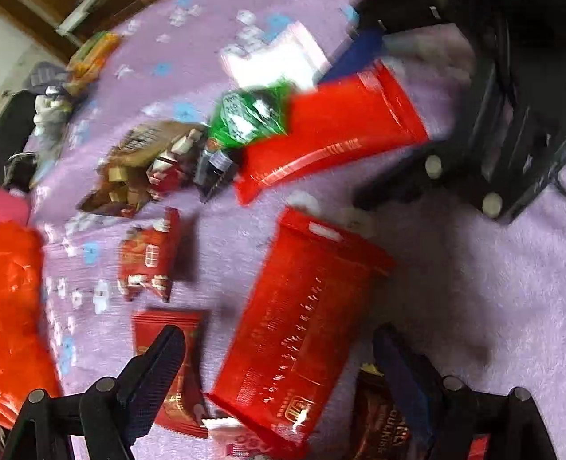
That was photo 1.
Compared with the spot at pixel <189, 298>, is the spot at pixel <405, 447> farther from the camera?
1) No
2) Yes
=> 1
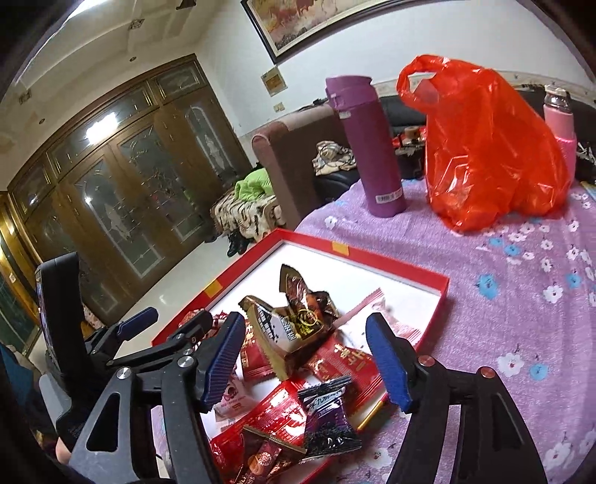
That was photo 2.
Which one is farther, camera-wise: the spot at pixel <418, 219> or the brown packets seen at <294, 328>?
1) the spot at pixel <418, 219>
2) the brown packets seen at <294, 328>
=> 1
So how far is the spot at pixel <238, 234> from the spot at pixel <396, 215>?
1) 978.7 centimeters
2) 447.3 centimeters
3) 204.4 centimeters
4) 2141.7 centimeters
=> 3
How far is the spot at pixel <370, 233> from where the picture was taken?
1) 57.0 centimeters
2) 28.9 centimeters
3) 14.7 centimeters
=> 2
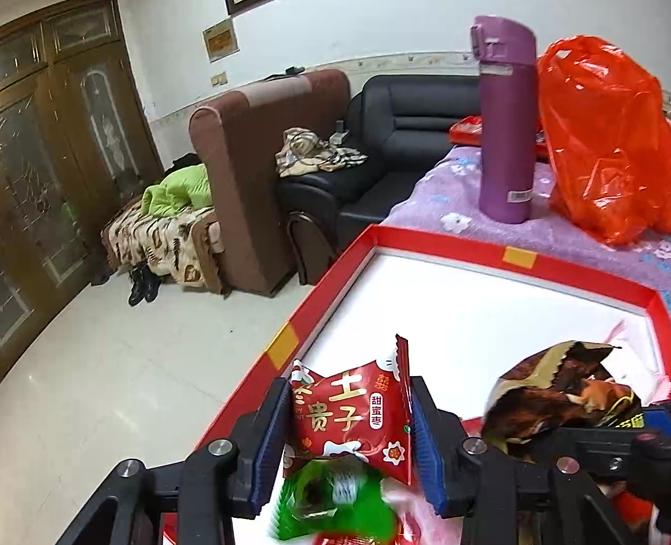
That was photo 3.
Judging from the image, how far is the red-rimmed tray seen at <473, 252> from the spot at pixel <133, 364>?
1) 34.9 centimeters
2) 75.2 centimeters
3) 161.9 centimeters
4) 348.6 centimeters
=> 3
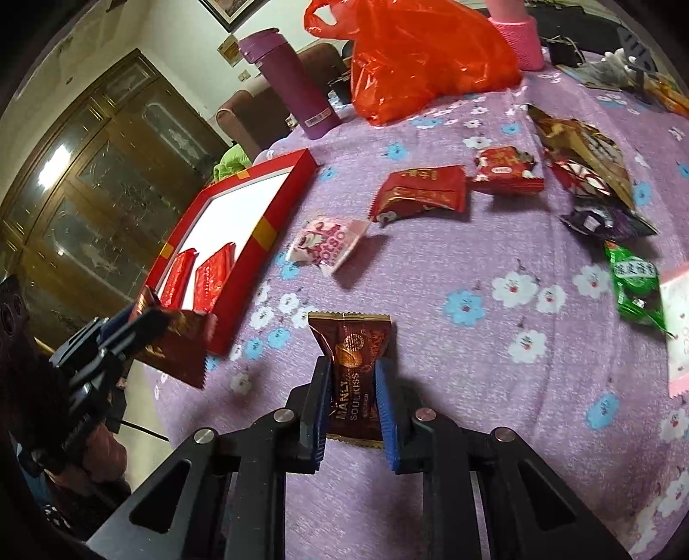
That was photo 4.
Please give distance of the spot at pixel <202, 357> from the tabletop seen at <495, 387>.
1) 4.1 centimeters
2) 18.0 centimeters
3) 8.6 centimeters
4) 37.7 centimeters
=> 2
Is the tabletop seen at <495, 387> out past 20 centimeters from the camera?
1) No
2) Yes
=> 1
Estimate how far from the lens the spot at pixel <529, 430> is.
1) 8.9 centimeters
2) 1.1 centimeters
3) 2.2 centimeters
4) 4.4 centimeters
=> 1
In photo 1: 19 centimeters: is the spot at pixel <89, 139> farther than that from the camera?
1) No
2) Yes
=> 2
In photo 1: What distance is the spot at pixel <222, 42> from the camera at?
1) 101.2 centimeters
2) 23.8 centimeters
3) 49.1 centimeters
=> 2
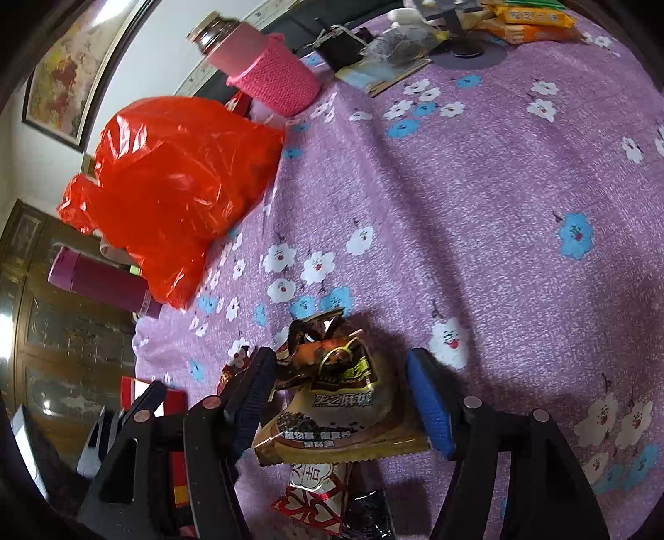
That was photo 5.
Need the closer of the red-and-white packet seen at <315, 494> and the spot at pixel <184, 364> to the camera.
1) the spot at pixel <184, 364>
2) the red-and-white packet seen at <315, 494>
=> 2
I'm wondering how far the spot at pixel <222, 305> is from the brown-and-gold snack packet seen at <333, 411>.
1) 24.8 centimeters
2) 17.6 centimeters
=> 2
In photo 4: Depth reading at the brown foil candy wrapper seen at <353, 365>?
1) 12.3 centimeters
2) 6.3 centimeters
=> 1
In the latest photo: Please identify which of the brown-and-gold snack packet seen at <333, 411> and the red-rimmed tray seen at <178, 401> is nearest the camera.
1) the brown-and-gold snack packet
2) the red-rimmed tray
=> 1
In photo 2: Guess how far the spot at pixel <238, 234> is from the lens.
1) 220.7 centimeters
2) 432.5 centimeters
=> 1
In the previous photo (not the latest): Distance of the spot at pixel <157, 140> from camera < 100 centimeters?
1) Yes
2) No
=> 2
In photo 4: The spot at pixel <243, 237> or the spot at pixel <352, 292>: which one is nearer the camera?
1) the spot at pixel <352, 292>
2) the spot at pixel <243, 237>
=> 1
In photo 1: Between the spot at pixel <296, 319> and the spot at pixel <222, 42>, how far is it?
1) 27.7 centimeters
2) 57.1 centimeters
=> 1
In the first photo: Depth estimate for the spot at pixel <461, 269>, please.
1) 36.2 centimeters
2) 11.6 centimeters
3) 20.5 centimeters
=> 2
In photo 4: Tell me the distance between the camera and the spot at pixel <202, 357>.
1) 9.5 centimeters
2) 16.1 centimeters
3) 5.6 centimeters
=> 2
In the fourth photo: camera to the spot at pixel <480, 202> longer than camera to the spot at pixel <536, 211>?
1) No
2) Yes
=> 2
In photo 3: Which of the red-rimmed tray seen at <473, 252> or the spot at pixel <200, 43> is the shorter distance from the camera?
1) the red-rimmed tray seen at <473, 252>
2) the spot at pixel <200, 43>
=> 1
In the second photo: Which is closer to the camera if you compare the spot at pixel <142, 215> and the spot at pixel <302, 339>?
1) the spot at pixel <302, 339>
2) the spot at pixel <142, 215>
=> 1
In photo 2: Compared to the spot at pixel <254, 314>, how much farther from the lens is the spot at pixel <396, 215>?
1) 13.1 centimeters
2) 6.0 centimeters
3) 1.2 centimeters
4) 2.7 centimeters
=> 1
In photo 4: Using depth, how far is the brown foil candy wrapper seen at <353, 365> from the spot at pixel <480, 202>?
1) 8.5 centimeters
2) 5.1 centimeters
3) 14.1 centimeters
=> 3
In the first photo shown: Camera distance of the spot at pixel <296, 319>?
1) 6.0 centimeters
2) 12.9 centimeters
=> 2
